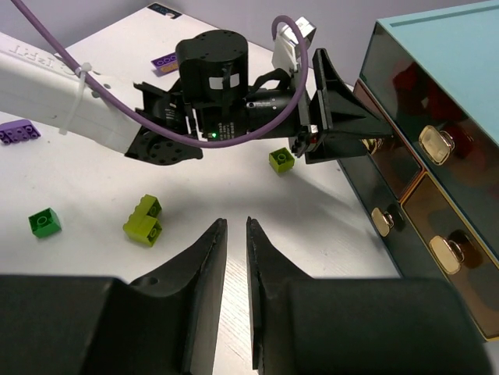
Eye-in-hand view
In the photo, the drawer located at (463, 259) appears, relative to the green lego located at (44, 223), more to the right.
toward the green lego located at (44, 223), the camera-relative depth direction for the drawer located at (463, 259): farther
